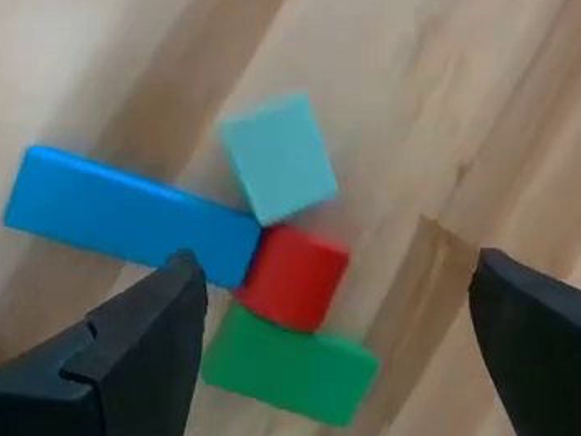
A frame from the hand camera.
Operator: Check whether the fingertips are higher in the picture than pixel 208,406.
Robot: Yes.
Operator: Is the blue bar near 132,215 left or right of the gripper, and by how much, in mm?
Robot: Lining my fingers up with the blue bar near 132,215 takes a sideways move of 58 millimeters to the left.
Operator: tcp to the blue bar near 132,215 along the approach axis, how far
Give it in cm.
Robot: Only counting the approach direction, the blue bar near 132,215 is forward of the fingertip plane by 5.5 centimeters.
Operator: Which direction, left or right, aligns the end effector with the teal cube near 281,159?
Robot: Compared with the jaws, the teal cube near 281,159 is off to the left.
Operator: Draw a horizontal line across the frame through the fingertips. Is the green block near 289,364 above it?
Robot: No.
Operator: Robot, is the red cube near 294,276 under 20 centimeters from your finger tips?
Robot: Yes
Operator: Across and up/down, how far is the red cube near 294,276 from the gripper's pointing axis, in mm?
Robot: The alignment correction needed for the red cube near 294,276 in the end effector's frame is 8 millimeters to the left and 36 millimeters down.
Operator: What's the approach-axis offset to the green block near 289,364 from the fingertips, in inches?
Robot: To be level with the green block near 289,364, the gripper must still advance 2.4 inches.
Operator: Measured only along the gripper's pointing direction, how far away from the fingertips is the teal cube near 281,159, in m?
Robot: In the gripper's forward direction, the gap from the tips to the teal cube near 281,159 measures 0.069 meters.
